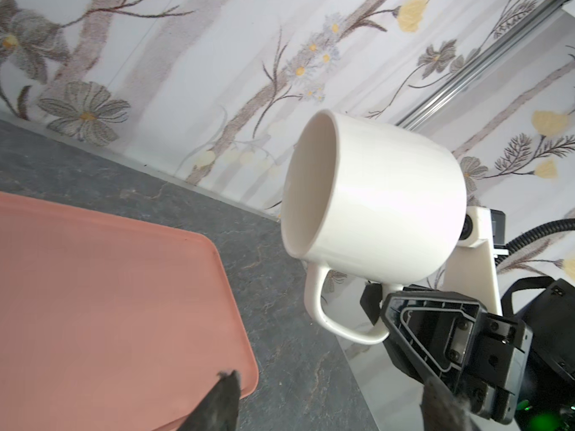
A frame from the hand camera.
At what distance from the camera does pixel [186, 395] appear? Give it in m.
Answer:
Approx. 0.359 m.
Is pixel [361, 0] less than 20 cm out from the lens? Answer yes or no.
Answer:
No.
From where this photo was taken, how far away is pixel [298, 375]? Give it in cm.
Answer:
Approx. 53.4 cm.
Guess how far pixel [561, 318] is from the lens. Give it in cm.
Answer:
Approx. 19.6 cm.
